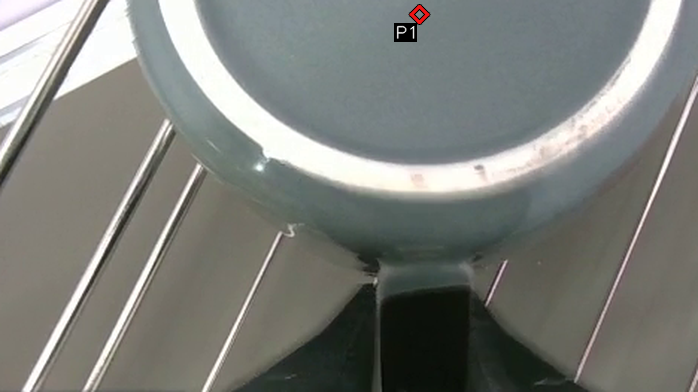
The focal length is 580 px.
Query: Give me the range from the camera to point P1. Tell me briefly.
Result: Close to 7.8 cm.
